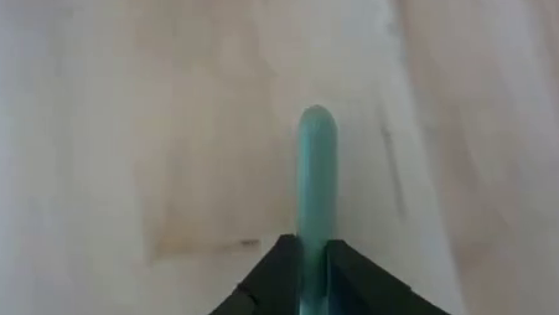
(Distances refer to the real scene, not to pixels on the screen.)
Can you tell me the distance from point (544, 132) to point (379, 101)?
0.048 meters

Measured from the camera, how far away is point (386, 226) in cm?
11.0

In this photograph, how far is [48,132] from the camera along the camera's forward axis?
0.112 metres

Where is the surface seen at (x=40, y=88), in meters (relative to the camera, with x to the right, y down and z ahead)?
(-0.068, -0.019, 0.114)

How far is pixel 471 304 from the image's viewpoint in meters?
0.107

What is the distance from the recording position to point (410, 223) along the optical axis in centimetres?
11.0

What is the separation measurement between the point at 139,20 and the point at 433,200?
0.320ft

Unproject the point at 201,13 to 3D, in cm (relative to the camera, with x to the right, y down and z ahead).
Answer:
(-2.3, -4.1, 11.8)

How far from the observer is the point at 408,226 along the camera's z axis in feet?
0.360

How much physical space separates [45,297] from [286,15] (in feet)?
0.339

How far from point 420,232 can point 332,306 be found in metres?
0.036

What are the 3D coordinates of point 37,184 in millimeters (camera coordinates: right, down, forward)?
(-67, 7, 110)

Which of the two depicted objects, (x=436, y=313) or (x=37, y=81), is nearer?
(x=436, y=313)

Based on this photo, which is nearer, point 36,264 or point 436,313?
point 436,313

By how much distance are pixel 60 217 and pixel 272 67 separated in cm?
7.2

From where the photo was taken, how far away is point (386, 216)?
4.34 inches

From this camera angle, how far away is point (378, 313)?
0.065 m

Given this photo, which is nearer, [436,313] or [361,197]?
[436,313]

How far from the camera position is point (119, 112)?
0.372 feet

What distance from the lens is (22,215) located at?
0.109 m
